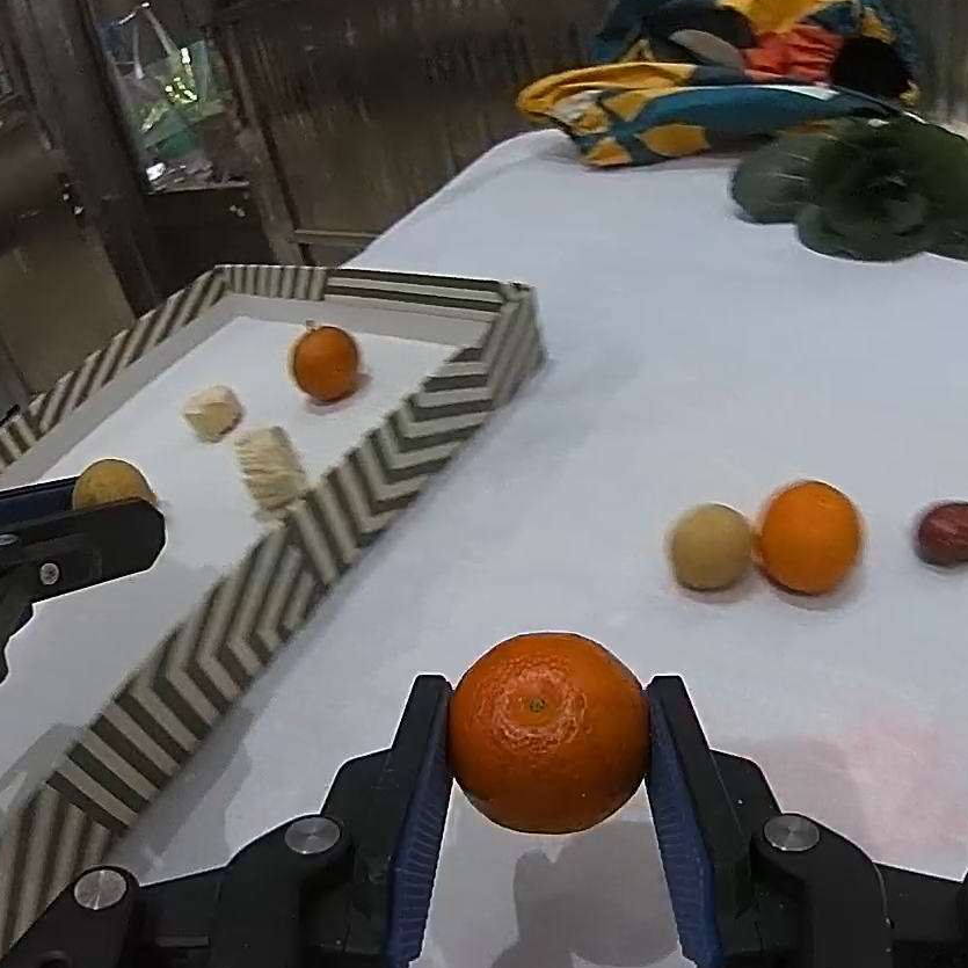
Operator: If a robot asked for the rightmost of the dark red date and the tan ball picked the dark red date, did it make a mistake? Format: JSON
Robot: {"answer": "no"}
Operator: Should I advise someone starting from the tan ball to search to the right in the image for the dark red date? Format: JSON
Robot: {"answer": "yes"}
